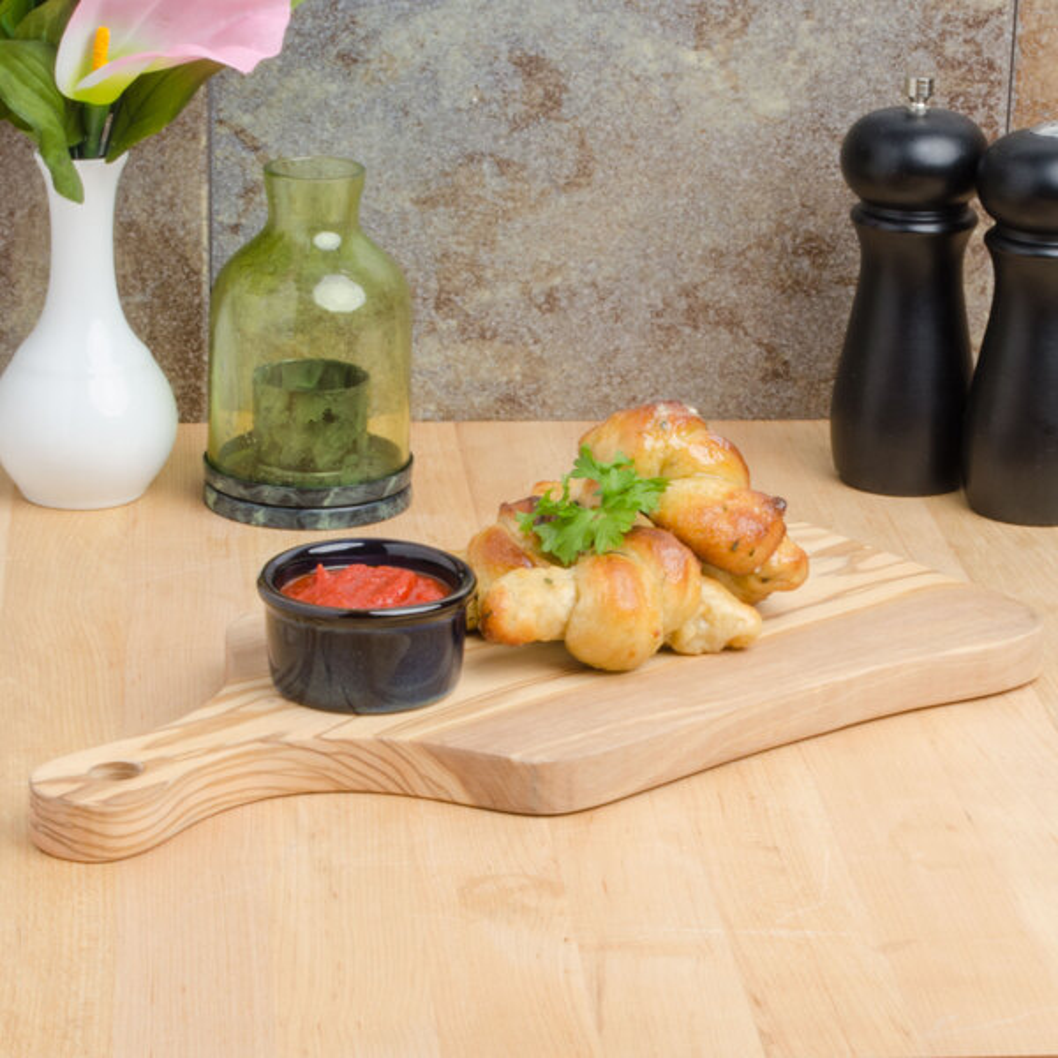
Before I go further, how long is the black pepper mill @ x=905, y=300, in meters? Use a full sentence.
The actual length of the black pepper mill @ x=905, y=300 is close to 0.20 m.

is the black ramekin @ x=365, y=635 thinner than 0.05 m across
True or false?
False

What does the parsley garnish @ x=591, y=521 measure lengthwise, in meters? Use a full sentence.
A ruler laid along the parsley garnish @ x=591, y=521 would read about 0.06 m.

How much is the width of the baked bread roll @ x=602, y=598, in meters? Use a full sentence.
Measured across, the baked bread roll @ x=602, y=598 comes to 0.06 m.

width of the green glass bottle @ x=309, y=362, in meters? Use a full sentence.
A grasp on the green glass bottle @ x=309, y=362 requires a jaw opening of about 0.09 m.

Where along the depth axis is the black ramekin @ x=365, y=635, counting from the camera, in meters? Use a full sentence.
The estimated depth of the black ramekin @ x=365, y=635 from the camera is 1.16 m.

